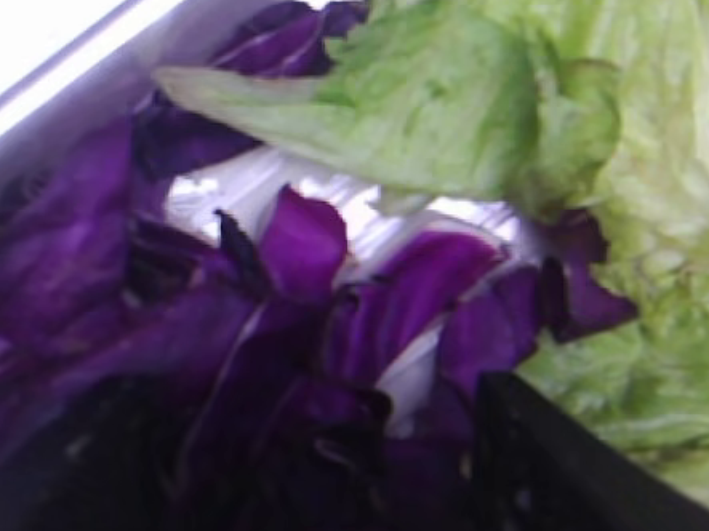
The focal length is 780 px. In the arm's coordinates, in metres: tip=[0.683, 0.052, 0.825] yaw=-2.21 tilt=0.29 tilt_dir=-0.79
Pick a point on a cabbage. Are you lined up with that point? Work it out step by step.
Cabbage: at (256, 383)
Going straight down, the gripper lands at: (309, 418)
Error right in the picture ~ -0.008 m
Error up in the picture ~ 0.006 m
Picture right, in the arm's axes = (cos(yaw), sin(yaw)) = (cos(-2.21), sin(-2.21)) = (-0.597, -0.803)
Picture up, in the arm's axes = (-sin(yaw), cos(yaw)) = (0.803, -0.597)
Move = error right * picture right + error up * picture up = -0.008 * (-0.597, -0.803) + 0.006 * (0.803, -0.597) = (0.010, 0.003) m
Goal = tip + move = (0.683, 0.052) + (0.010, 0.003) = (0.693, 0.055) m
Distance to move = sqrt(0.010**2 + 0.003**2) = 0.010 m
Lined up (within 0.02 m)? 0.010 < 0.02, so yes
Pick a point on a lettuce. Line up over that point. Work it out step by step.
Lettuce: at (591, 143)
Going straight down, the gripper lands at: (309, 418)
Error right in the picture ~ 0.040 m
Error up in the picture ~ 0.043 m
Picture right, in the arm's axes = (cos(yaw), sin(yaw)) = (cos(-2.21), sin(-2.21)) = (-0.597, -0.803)
Picture up, in the arm's axes = (-sin(yaw), cos(yaw)) = (0.803, -0.597)
Move = error right * picture right + error up * picture up = 0.040 * (-0.597, -0.803) + 0.043 * (0.803, -0.597) = (0.011, -0.058) m
Goal = tip + move = (0.683, 0.052) + (0.011, -0.058) = (0.694, -0.006) m
Distance to move = sqrt(0.011**2 + (-0.058)**2) = 0.059 m
Lined up before the move (within 0.02 m)? 0.059 >= 0.02, so no
